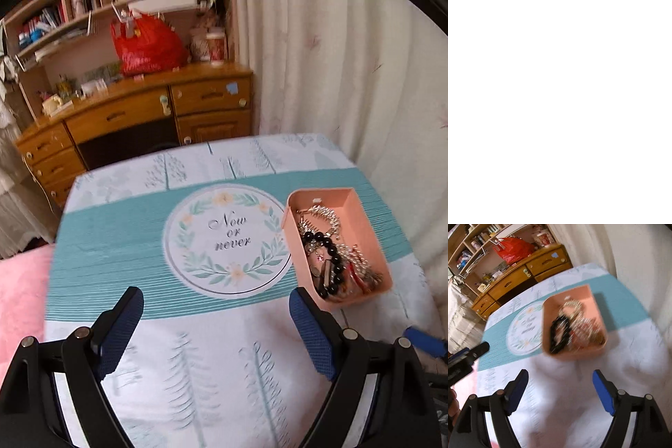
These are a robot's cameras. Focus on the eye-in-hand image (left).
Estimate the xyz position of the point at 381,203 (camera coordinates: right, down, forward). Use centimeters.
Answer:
(33.2, -4.6, 35.5)

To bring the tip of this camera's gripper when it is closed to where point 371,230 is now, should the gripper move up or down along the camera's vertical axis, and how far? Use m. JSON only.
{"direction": "up", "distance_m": 0.033}

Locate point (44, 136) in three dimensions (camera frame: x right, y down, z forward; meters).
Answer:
(-0.839, -0.432, 0.666)

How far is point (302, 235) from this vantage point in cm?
31.2

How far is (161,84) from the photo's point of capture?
691 mm

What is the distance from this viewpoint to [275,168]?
0.414 meters

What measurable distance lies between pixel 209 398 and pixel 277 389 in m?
0.081

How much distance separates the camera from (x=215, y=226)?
33.3 cm

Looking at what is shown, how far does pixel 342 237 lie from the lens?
309mm

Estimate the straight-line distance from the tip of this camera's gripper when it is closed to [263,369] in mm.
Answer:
162

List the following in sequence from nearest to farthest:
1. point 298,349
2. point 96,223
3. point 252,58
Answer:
point 298,349, point 96,223, point 252,58

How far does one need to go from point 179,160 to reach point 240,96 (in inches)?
22.80

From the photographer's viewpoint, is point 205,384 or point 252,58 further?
point 252,58

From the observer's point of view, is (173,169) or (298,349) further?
(173,169)

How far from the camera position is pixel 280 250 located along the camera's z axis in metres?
0.304

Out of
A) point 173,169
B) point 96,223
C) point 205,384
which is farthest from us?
point 173,169

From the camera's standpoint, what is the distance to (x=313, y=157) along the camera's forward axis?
1.440ft

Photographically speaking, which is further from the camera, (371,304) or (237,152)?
(237,152)

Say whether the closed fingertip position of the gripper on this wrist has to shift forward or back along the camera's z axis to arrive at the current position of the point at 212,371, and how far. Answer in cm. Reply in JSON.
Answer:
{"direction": "forward", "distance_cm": 7.9}

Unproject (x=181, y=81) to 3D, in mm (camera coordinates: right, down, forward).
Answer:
(-159, -576, 701)

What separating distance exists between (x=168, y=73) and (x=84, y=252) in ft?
2.824

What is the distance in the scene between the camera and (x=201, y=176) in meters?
0.405

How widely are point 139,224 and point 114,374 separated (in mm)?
242

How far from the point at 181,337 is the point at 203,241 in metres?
0.144

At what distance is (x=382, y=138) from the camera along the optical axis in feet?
1.066

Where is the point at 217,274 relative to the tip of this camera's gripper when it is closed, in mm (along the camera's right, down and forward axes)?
(-2, 28, 156)

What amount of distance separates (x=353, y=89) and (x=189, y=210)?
1.486 feet
